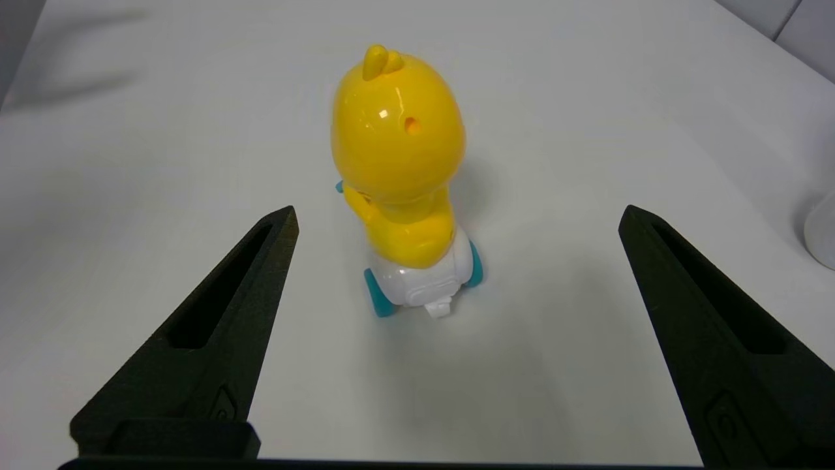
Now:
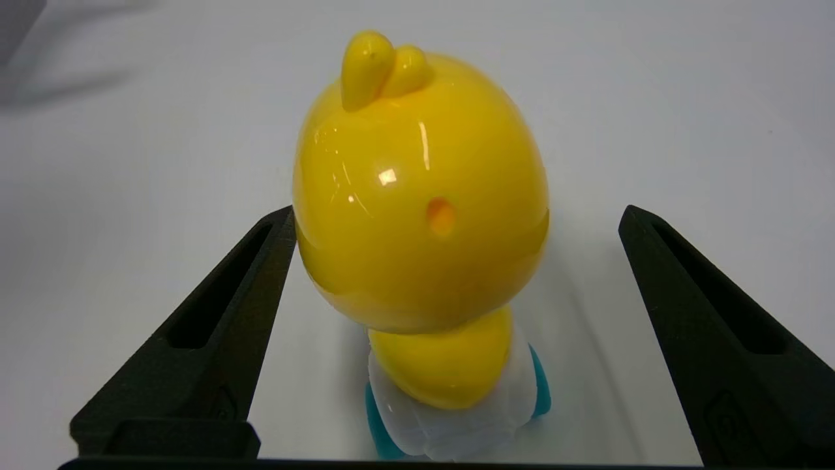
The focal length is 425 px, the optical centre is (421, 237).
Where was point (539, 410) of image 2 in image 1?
[475, 277]
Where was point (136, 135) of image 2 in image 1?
[152, 123]
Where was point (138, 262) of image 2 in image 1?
[175, 216]
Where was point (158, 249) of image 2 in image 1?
[189, 206]
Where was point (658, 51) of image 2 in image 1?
[560, 47]
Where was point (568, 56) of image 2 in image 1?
[494, 52]
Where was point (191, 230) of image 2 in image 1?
[214, 191]
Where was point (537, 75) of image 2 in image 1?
[471, 67]
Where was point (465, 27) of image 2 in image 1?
[415, 31]
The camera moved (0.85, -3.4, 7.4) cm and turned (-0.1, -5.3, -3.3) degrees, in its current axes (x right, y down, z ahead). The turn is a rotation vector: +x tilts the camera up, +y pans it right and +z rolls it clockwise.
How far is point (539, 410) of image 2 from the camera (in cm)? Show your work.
Same point in image 1: (475, 277)
Lens distortion: small
With the camera's turn undone = (475, 277) rotated by (0.1, 5.3, 3.3) degrees = (513, 281)
Disparity in y = 281 - 410 = -129 px
Pixels from centre = 281 - 237 = 44 px
Depth = (focal length * move down - pixels from centre * move ahead) / disparity = (425 * (-3.4) - 44 * 7.4) / (-129) = (-1445 - 325.6) / (-129) = -1770.6 / (-129) = 13.7 cm
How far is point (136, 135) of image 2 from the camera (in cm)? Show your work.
Same point in image 1: (152, 123)
Lens distortion: small
With the camera's turn undone = (152, 123) rotated by (0.1, 5.3, 3.3) degrees = (211, 115)
Disparity in x = 211 - 136 = 75 px
Pixels from centre = 211 - 421 = -210 px
Depth = (focal length * move right - pixels from centre * move ahead) / disparity = (425 * 0.85 - (-210) * 7.4) / 75 = (361.25 - (-1554)) / 75 = 1915.25 / 75 = 25.5 cm
